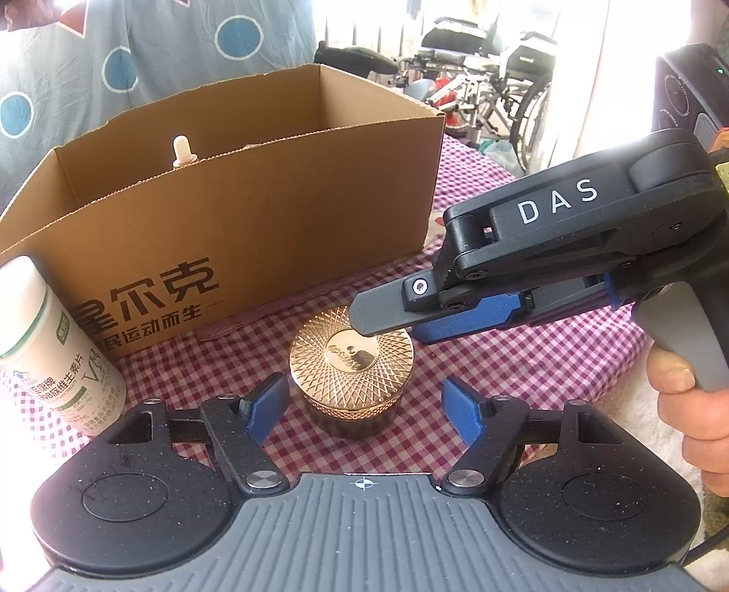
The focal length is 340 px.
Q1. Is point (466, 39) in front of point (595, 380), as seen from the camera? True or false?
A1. false

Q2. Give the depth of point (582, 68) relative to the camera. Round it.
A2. The photo places point (582, 68) at a depth of 0.71 m.

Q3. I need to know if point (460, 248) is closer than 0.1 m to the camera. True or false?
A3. true

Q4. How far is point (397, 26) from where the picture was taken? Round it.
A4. In this image, the depth of point (397, 26) is roughly 1.32 m.

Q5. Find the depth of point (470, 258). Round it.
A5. The distance between the lens and point (470, 258) is 0.08 m.

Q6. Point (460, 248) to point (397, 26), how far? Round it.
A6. From point (460, 248) to point (397, 26) it is 1.85 m.

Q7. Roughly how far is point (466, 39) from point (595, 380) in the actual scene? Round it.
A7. The 3D distance between point (466, 39) and point (595, 380) comes to 1.61 m.

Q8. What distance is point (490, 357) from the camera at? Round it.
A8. The camera sees point (490, 357) at a depth of 0.20 m.

